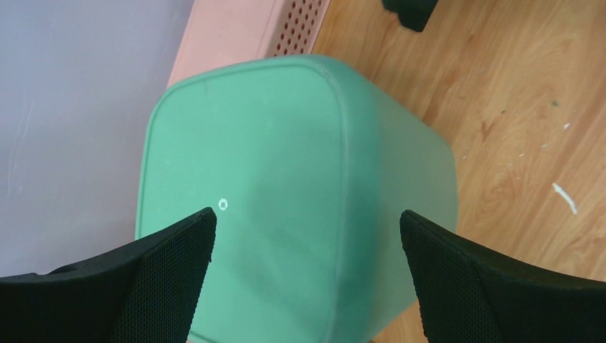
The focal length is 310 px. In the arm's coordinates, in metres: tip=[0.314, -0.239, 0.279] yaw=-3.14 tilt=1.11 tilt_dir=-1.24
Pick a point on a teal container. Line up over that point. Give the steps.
Teal container: at (283, 144)
Spot straight below the gripper: (308, 213)
Error right in the image ≈ -0.015 m
Error up in the image ≈ 0.035 m
Image right, in the arm's axes = (cos(yaw), sin(yaw)) = (cos(-3.14), sin(-3.14)) = (-1.000, -0.002)
Image up, in the arm's axes = (-sin(yaw), cos(yaw)) = (0.002, -1.000)
Move = error right × image right + error up × image up = -0.015 × (-1.000, -0.002) + 0.035 × (0.002, -1.000) = (0.015, -0.035) m
Target = tip + move = (0.314, -0.239) + (0.015, -0.035) = (0.329, -0.274) m
Length of the move = √(0.015² + (-0.035)²) = 0.038 m
Already lined up (within 0.02 m)? 0.038 ≥ 0.02, so no
